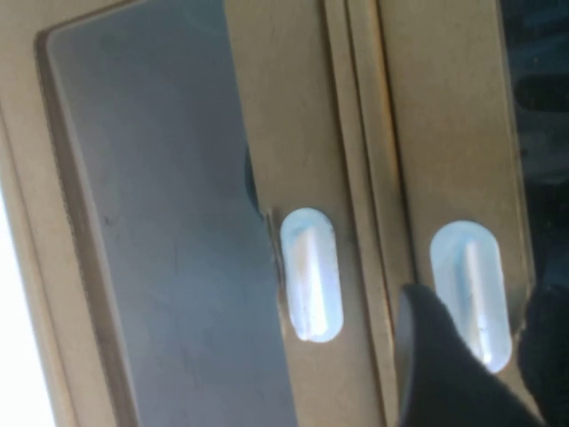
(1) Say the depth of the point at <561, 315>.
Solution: 0.103 m.
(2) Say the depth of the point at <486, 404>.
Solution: 0.045 m.
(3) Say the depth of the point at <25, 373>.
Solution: 0.208 m.
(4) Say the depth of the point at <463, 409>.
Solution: 0.045 m.
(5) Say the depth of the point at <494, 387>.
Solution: 0.045 m.
